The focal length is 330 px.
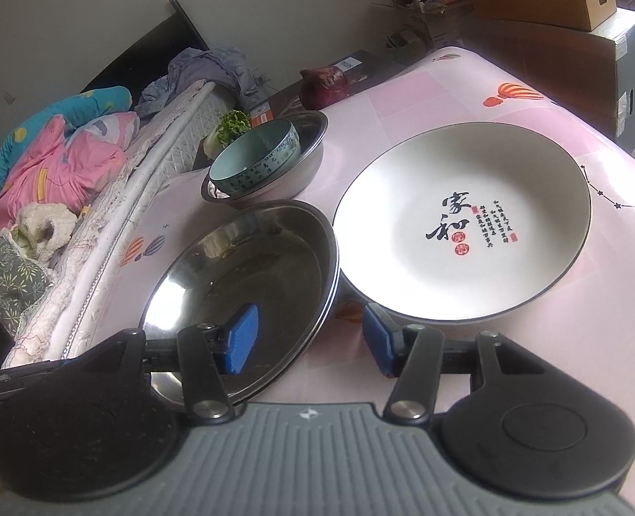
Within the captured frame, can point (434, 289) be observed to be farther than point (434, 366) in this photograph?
Yes

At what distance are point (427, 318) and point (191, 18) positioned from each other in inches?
75.41

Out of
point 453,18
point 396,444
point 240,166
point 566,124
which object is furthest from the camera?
point 453,18

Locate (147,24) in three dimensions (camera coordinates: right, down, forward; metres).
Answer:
(-0.941, -1.273, 1.340)

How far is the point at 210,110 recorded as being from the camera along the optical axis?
1280 millimetres

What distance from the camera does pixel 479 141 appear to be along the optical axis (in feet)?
0.79

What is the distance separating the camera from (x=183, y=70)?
1273mm

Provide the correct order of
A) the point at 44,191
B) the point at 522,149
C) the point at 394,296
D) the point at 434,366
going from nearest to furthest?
the point at 434,366 < the point at 394,296 < the point at 522,149 < the point at 44,191

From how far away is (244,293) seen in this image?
28.8 centimetres

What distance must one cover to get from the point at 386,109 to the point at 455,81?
103 mm

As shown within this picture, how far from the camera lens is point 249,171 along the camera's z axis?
32.5cm

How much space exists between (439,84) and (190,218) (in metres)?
0.39

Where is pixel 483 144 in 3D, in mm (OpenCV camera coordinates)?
(137, -90, 239)

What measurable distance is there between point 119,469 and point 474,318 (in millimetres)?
158

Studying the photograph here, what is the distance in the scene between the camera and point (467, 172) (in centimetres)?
24.8

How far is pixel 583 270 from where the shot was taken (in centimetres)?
16.0

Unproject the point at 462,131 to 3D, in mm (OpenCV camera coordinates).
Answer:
(124, -104, 251)

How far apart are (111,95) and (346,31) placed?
1233mm

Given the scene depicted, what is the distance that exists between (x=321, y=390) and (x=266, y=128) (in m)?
0.31

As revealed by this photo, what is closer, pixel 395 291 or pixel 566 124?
pixel 395 291

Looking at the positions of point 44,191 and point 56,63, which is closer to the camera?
point 44,191

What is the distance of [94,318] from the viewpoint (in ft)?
1.67

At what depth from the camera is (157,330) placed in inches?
10.94
